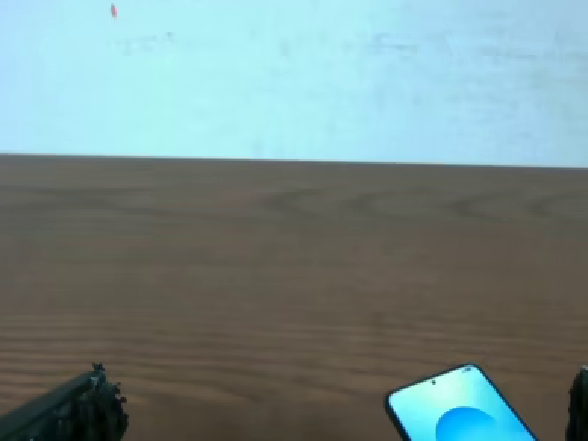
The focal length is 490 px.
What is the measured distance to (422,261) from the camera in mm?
447

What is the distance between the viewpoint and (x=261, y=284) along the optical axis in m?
0.423

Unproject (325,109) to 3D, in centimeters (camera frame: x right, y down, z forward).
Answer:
(3.8, -12.9, 58.0)

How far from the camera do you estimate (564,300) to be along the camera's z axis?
39.8 cm

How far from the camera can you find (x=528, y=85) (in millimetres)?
554

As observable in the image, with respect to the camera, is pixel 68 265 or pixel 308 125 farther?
pixel 308 125

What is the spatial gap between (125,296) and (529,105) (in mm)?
489

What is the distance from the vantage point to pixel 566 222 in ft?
1.642

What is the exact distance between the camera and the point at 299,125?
0.590 meters

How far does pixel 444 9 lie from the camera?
0.516 metres

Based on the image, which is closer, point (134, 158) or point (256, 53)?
point (256, 53)

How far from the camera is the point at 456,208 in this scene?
1.719ft

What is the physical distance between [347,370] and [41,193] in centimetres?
38.8

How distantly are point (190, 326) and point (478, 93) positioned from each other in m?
0.414

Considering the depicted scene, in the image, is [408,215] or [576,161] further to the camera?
[576,161]

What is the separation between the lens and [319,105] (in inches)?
22.69

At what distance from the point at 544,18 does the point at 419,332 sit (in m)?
0.384

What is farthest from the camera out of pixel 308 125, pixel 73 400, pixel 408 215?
pixel 308 125

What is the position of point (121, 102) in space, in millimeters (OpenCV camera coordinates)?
(-191, -133, 583)

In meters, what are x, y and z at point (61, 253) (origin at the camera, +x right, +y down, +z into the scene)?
(-0.204, 0.030, 0.460)

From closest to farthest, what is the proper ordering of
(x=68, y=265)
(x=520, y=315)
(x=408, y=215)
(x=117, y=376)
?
(x=117, y=376), (x=520, y=315), (x=68, y=265), (x=408, y=215)

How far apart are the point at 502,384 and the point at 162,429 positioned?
227 millimetres

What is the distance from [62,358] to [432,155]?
1.482ft
